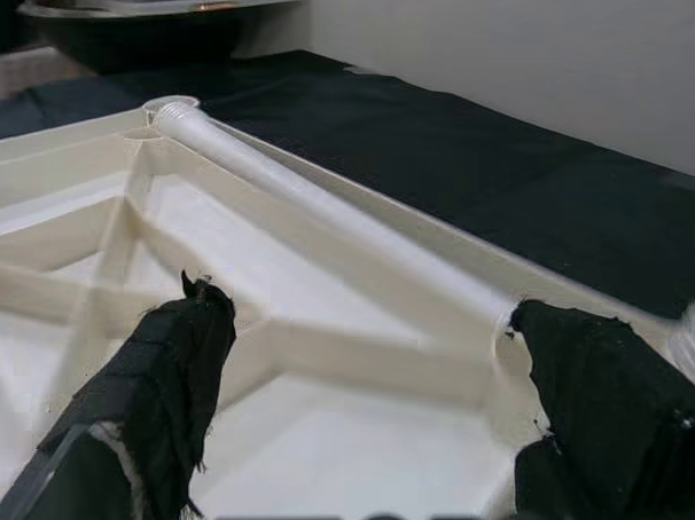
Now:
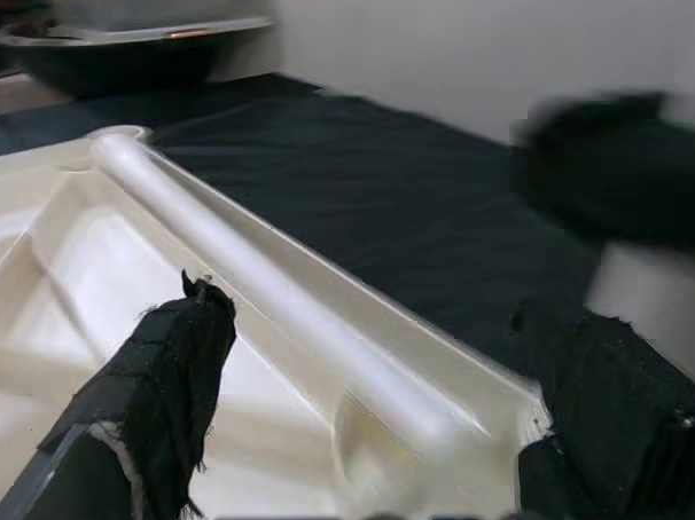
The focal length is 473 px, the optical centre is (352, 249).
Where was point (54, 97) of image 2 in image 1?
[78, 72]
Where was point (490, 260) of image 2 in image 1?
[560, 225]
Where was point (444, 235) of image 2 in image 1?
[511, 203]
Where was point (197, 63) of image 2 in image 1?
[225, 38]
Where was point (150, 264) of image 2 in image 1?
[240, 226]
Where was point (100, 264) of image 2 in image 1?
[190, 226]
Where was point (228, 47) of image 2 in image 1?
[254, 22]
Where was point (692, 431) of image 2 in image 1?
on the gripper
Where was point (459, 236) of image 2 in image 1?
[525, 204]
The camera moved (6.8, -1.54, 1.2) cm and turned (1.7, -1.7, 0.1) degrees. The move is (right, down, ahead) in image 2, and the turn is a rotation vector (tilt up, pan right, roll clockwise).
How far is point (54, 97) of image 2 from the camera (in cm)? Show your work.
Same point in image 1: (78, 72)
Lens distortion: small
Corrected for the turn = (78, 72) rotated by (-1.7, 1.7, -0.1) degrees = (99, 91)
Shift in x = 99 - 54 = 45 px
Pixels from centre = 99 - 352 = -253 px
Depth = (focal length * move right - pixels from centre * move ahead) / shift = (473 * 6.8 - (-253) * 1.2) / 45 = (3216.4 - (-303.6)) / 45 = 3520 / 45 = 78.2 cm
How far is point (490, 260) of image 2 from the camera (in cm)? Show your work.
Same point in image 1: (560, 225)
Lens distortion: small
Corrected for the turn = (560, 225) rotated by (-1.7, 1.7, -0.1) degrees = (577, 238)
Shift in x = 577 - 490 = 87 px
Pixels from centre = 577 - 352 = 225 px
Depth = (focal length * move right - pixels from centre * move ahead) / shift = (473 * 6.8 - 225 * 1.2) / 87 = (3216.4 - 270) / 87 = 2946.4 / 87 = 33.9 cm
